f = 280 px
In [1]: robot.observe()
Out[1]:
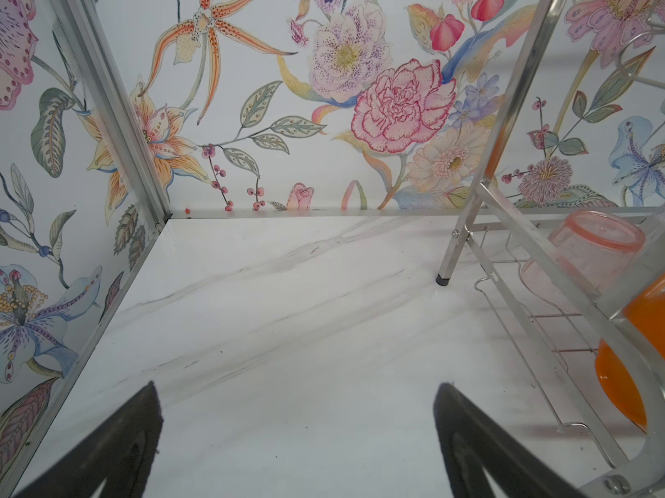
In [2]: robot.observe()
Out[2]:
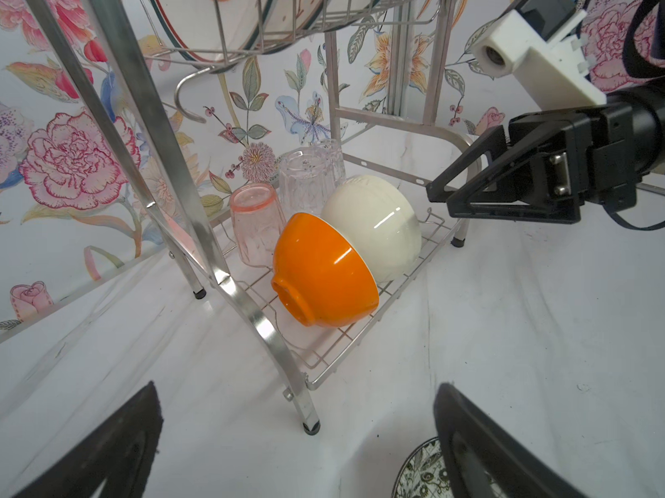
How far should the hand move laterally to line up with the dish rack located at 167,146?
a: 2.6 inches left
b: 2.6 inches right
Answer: a
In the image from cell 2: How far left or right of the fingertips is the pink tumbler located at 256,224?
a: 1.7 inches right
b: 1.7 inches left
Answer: b
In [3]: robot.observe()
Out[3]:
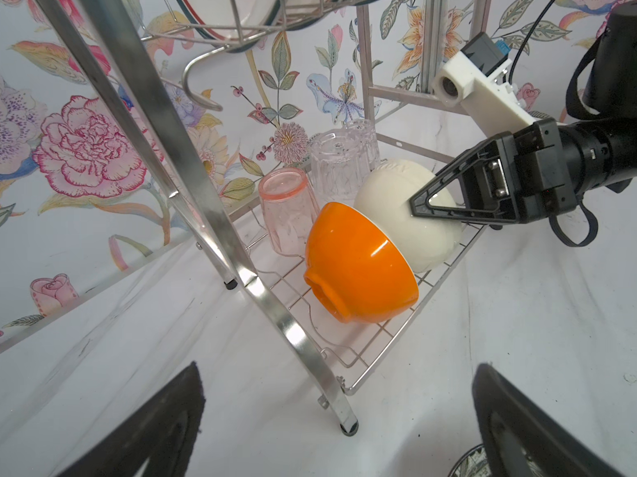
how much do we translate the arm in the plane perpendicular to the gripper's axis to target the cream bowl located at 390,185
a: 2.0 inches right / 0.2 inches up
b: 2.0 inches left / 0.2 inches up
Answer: a
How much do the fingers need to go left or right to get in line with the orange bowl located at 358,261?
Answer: 0.7 inches right
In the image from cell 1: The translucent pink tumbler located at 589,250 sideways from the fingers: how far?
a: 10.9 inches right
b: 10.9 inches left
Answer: a
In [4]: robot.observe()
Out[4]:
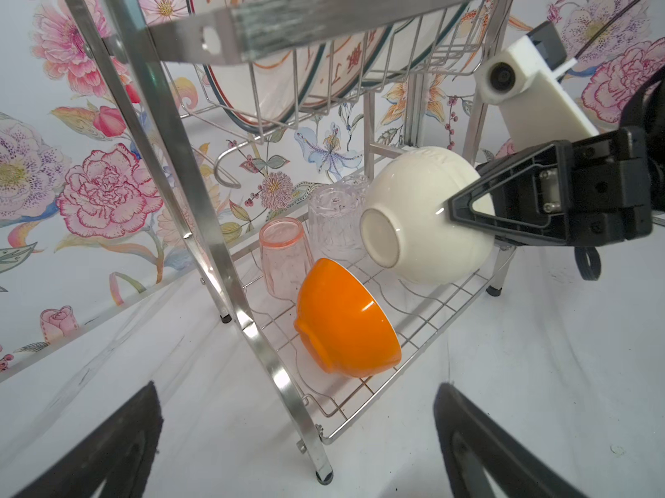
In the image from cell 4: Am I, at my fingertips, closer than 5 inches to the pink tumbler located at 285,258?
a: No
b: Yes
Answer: a
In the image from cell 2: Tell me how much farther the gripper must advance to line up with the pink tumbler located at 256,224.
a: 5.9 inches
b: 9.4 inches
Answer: b
